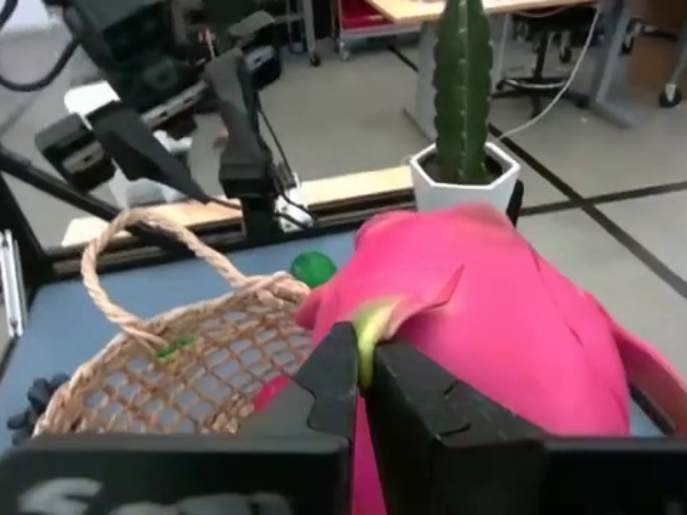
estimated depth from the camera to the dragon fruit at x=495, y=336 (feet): 0.4
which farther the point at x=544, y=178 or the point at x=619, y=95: point at x=619, y=95
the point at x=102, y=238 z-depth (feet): 1.2
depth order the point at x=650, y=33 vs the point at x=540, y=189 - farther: point at x=650, y=33
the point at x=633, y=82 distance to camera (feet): 10.7
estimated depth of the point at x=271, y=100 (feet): 11.5
